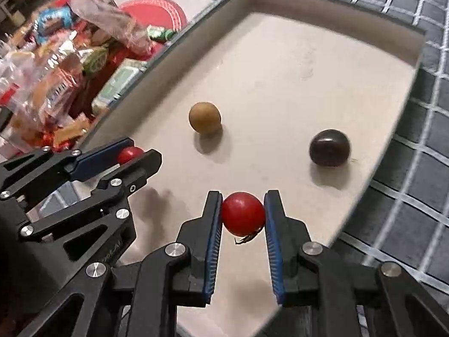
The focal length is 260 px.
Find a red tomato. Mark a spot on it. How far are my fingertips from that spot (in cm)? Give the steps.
Where the fingertips would meet: at (243, 206), depth ≈ 12.9 cm
Red tomato: at (242, 211), depth ≈ 11.2 cm
Ahead = object depth − fingertip depth = 11.2 − 12.9 = -1.7 cm
Right of the fingertips ≈ -0.1 cm
Down from the fingertips ≈ -0.3 cm
Straight-line distance = √(ahead² + right² + down²) = √((-1.7)² + (-0.1)² + (-0.3)²) = 1.7 cm
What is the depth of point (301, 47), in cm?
24.0
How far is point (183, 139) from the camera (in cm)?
22.0
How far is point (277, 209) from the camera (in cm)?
10.5
